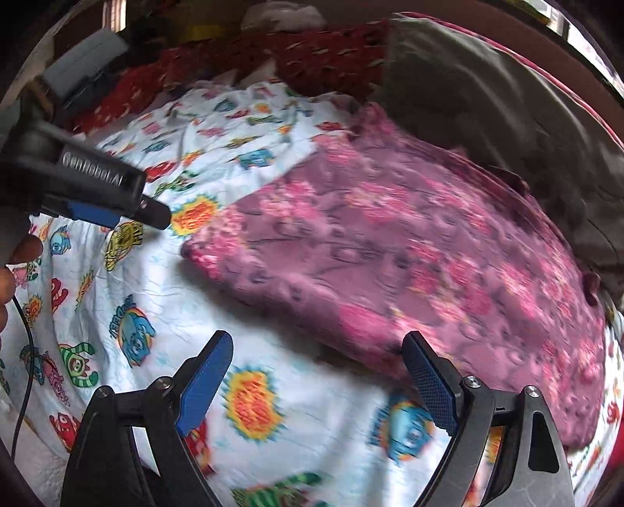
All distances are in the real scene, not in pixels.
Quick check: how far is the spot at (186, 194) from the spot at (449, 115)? 34.7 cm
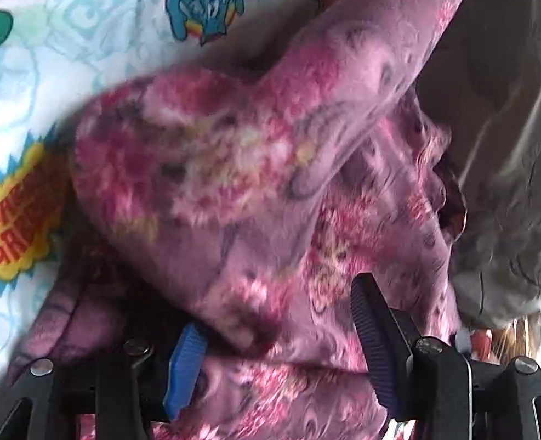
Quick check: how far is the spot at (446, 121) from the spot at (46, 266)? 35.7 cm
